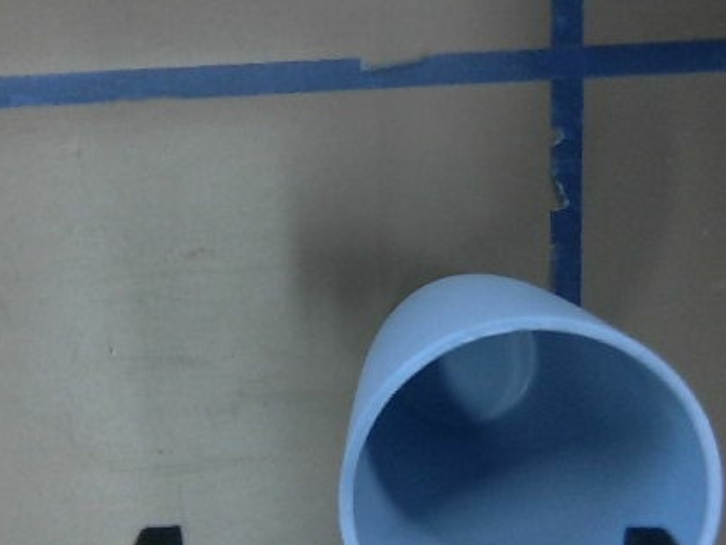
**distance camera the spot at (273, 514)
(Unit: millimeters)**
282

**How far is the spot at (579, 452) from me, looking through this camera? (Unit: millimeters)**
232

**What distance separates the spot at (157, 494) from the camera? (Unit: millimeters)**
280

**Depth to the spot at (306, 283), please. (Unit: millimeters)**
265

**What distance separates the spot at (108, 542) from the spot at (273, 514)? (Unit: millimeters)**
59

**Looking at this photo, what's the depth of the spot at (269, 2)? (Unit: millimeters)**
246

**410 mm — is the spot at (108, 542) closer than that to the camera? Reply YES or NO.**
YES

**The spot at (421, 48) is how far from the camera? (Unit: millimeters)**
250

